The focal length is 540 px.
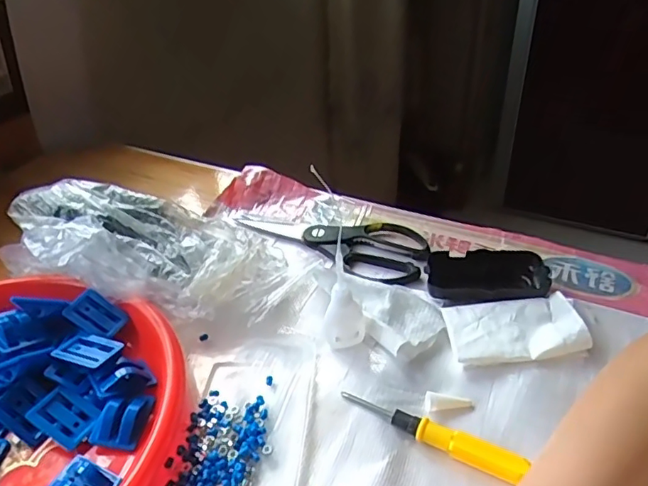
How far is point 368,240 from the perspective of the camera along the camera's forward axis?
571 mm

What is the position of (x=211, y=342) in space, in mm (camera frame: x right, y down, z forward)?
(-100, 89, 482)

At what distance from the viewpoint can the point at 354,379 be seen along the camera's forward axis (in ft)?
1.430

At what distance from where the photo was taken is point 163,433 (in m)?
0.399

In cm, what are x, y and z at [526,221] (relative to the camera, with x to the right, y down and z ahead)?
(71.3, -7.6, 186.8)

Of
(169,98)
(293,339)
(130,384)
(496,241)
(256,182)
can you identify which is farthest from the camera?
(169,98)

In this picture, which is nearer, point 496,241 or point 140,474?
point 140,474

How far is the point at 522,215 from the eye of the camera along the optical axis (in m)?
1.874

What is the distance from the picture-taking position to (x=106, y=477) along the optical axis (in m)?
0.378

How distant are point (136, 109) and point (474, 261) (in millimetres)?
1681

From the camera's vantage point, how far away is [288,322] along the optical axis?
0.507m

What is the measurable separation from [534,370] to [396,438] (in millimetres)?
134

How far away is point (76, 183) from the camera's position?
56.0cm

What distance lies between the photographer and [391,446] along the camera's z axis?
0.392 m

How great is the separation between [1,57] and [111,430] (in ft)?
1.757

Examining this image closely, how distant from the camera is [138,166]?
75.6cm

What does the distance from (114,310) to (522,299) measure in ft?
1.195

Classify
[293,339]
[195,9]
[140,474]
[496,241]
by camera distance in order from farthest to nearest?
[195,9] > [496,241] > [293,339] > [140,474]

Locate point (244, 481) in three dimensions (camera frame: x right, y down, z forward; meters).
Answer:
(-0.055, 0.165, 0.375)

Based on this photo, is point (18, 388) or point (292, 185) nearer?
point (18, 388)

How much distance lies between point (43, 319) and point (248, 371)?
0.179 metres

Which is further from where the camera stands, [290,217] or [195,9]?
[195,9]

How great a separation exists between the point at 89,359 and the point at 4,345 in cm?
6.7
